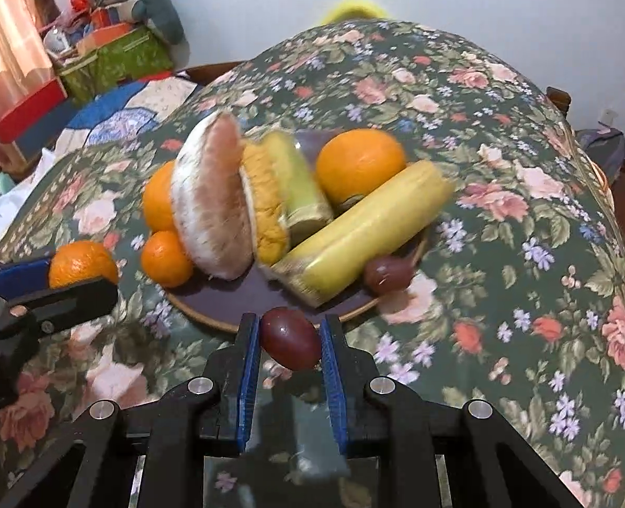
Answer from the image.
[request] Not the pixel distance, the real one: how far is the surface at (394, 271) from the surface at (236, 53)? A rough figure will do. Reply in plain English.
[reply] ~161 centimeters
[request] Tell me the distance from the viewpoint to the surface at (544, 331). A rough figure will do. Reply in plain English.
[reply] The camera is 16 centimeters from the surface at (544, 331).
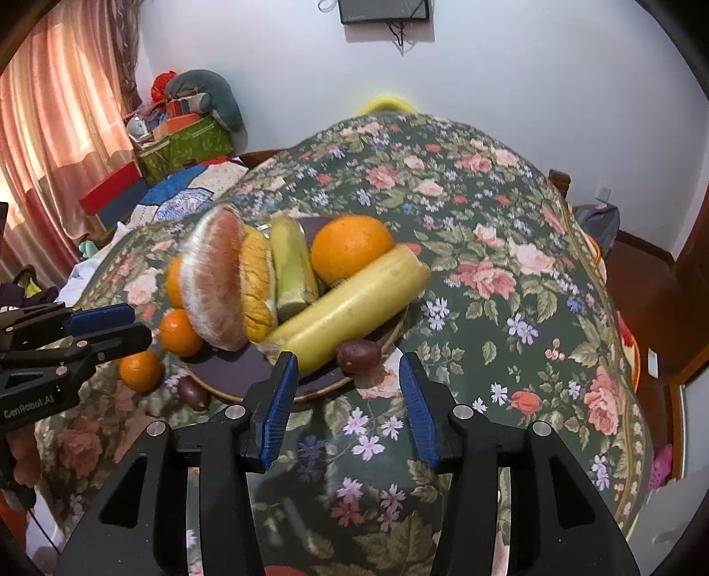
[request] Not the pixel distance, the real one: how far is the surface at (161, 332) from the surface at (299, 196)? A rough figure will do. Reply in plain English.
[reply] ~27 centimeters
[request] Tell me the distance from the viewpoint to the surface at (469, 332). A rough figure will do. Reply in plain English.
[reply] The camera is 18 centimeters from the surface at (469, 332).
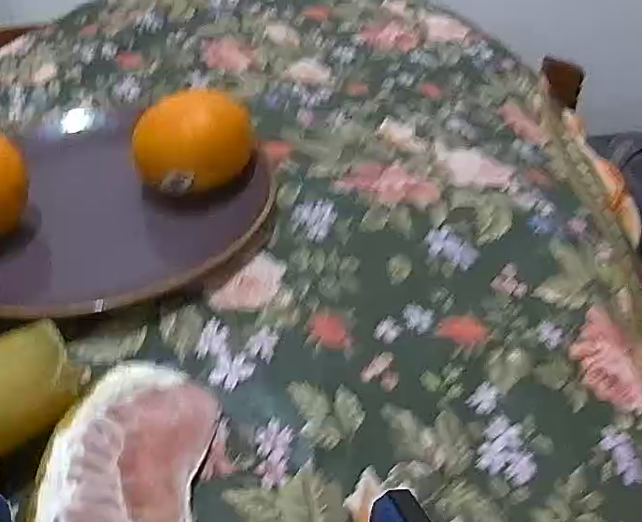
[request] Not the pixel distance, the real one: how far is the surface at (195, 95) from the surface at (613, 110)? A rough figure will do. Reply in plain English.
[reply] ~158 centimeters
[request] Tell me the distance from the viewpoint to the surface at (224, 408). A rough figure will do. Reply in plain English.
[reply] The camera is 20 centimeters from the surface at (224, 408).
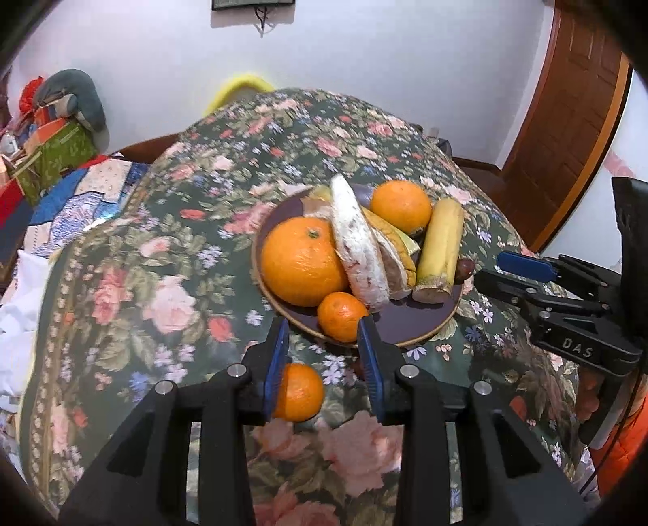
[request] Not the pixel distance, the real one: how far is the surface at (168, 231) from the surface at (370, 99)? A rough figure will do. Reply in plain English.
[reply] ~146 centimeters
[request] Tell me the distance from the viewpoint to the surface at (196, 147). A rough figure will do. Reply in plain English.
[reply] The camera is 41 centimeters from the surface at (196, 147).
